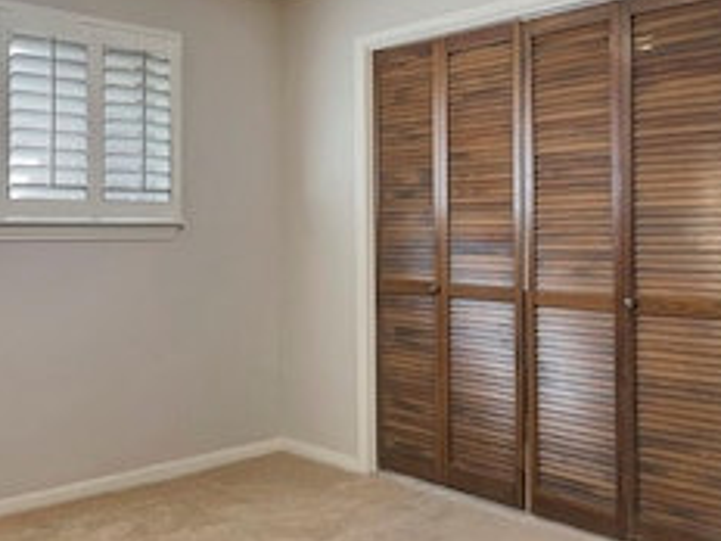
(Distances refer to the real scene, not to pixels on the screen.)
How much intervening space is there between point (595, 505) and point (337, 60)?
2.36 metres

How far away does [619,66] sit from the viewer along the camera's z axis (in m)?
3.48

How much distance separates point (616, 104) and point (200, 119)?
1917mm

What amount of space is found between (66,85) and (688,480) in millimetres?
2908

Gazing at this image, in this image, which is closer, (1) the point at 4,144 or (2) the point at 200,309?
(1) the point at 4,144

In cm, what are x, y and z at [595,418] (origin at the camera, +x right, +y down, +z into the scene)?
(86, 57, 365)

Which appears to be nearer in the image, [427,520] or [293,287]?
[427,520]

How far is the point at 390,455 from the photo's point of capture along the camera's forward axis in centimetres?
435

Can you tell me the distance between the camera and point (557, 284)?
3.70 metres

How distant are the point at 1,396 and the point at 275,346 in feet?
5.46

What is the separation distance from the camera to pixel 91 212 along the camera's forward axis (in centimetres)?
370

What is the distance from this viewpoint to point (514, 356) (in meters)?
3.87

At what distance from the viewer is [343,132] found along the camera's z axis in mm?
4394

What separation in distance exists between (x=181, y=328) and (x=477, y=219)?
4.91 feet

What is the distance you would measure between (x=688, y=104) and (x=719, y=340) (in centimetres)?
84

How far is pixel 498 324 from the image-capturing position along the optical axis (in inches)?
154

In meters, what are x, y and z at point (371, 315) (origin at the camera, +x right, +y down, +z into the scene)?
(0.01, 0.22, 4.36)

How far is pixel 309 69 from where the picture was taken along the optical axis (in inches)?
179

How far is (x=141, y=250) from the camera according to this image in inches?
156

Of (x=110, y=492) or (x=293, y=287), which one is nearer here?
(x=110, y=492)

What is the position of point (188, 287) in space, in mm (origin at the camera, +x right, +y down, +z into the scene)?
(-895, 84, 4196)
